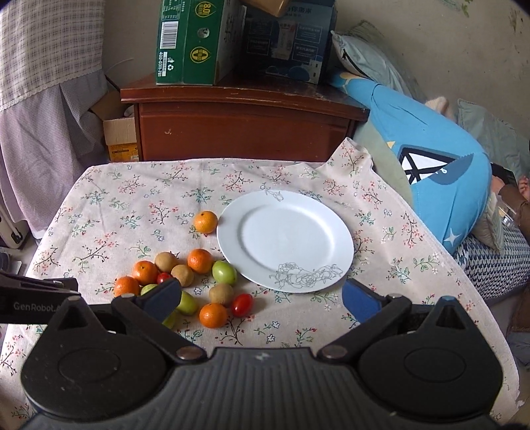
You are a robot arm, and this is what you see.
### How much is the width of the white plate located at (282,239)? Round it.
0.20m

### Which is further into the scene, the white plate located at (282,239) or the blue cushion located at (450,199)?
The white plate

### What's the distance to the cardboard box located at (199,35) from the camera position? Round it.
0.32m

